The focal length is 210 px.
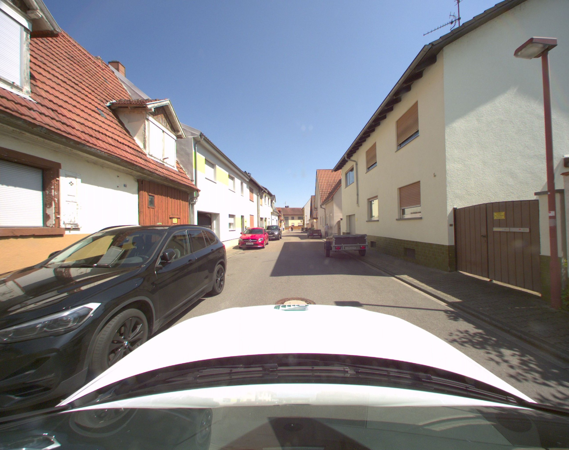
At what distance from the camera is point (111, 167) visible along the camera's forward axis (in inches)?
230

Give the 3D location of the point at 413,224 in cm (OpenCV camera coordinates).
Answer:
(455, 4, 773)

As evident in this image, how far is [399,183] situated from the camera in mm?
8720

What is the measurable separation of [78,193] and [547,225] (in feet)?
30.2

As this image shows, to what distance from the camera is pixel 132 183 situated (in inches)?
260

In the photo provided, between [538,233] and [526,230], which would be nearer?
[538,233]

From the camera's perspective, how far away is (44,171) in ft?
14.5

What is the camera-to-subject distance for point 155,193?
757 cm

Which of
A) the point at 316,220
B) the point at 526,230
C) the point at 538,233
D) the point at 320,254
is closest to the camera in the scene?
the point at 538,233

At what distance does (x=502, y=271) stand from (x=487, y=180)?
9.23 ft

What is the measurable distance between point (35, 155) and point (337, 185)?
76.4 ft

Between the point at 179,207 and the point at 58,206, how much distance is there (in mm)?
4817

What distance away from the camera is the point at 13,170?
3.89 meters

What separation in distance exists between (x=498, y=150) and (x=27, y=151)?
11.1 metres

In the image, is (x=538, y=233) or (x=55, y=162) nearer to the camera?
(x=538, y=233)

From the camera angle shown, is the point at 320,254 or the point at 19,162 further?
the point at 320,254

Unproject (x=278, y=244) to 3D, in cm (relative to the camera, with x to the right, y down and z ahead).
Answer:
(-78, 164, 1673)

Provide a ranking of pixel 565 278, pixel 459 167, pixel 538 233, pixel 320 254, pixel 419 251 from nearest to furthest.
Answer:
pixel 565 278 < pixel 538 233 < pixel 459 167 < pixel 419 251 < pixel 320 254

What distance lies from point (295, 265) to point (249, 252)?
5.41 m

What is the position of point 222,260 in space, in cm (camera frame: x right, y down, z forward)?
(-160, 89, 518)

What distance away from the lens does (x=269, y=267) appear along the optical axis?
782 centimetres

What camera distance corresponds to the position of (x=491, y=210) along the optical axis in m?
4.91

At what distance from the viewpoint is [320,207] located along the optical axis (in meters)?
32.6
